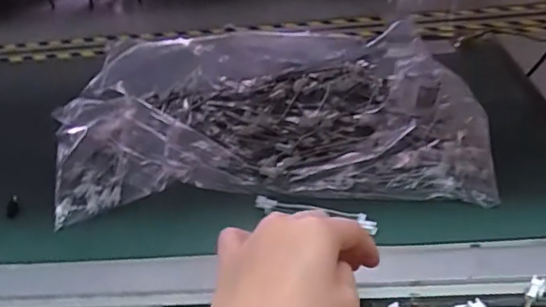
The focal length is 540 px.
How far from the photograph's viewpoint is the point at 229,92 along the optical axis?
2.219 feet

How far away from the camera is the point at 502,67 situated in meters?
0.648

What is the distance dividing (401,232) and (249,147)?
0.634 feet

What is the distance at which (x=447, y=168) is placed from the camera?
0.496 meters

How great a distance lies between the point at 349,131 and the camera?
1.912 ft

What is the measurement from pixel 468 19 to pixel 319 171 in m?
0.498

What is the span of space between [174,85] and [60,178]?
0.222 m

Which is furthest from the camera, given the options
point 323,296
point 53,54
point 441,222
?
point 53,54

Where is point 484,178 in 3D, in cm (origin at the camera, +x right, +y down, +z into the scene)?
(19.0, 2.3, 48.3)

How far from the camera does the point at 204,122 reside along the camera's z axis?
615 mm

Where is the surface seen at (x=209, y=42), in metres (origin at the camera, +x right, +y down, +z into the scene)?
(-0.081, -0.141, 0.685)

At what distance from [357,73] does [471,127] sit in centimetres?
17.6

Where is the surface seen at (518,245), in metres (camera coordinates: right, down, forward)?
(0.192, 0.072, 0.420)

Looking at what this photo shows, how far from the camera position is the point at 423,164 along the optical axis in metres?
0.499

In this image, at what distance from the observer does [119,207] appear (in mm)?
515

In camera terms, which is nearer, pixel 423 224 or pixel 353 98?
pixel 423 224

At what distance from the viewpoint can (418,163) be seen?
0.502m

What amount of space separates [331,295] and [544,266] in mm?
197

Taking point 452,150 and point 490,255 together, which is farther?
point 452,150

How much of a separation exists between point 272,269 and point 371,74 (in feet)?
1.420

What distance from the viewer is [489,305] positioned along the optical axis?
0.365 metres

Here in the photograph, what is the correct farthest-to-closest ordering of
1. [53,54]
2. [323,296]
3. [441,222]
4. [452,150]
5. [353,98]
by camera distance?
[53,54] > [353,98] > [452,150] > [441,222] > [323,296]
